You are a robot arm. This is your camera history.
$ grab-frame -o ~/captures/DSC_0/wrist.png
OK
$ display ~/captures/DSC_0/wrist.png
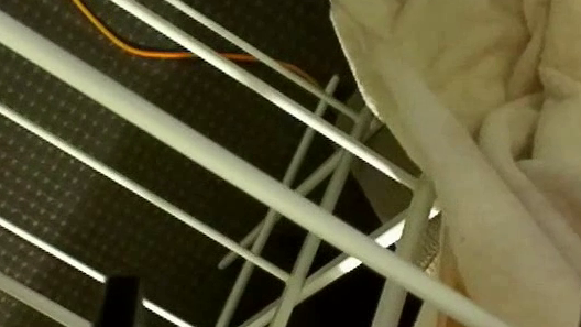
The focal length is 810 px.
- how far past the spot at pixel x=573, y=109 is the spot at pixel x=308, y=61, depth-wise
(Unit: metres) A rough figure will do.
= 0.6
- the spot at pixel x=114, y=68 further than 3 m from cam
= No
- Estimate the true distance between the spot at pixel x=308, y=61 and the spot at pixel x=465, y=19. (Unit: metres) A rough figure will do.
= 0.5
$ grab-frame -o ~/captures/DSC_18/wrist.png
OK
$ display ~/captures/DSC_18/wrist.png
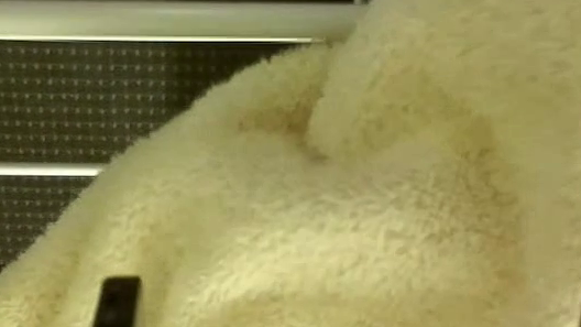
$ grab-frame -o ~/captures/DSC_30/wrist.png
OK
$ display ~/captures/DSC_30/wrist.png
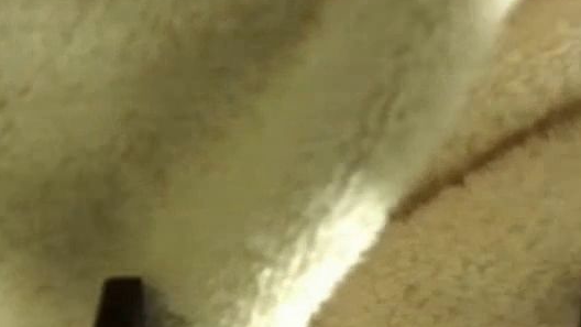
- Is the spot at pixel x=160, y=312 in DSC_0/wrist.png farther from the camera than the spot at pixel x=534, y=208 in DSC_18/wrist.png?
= Yes
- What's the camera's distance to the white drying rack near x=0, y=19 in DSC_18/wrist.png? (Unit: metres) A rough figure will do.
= 0.2
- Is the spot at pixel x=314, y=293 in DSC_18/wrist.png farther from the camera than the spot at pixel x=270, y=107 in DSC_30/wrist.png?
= Yes
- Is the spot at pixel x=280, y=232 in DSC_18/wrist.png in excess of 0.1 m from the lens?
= Yes
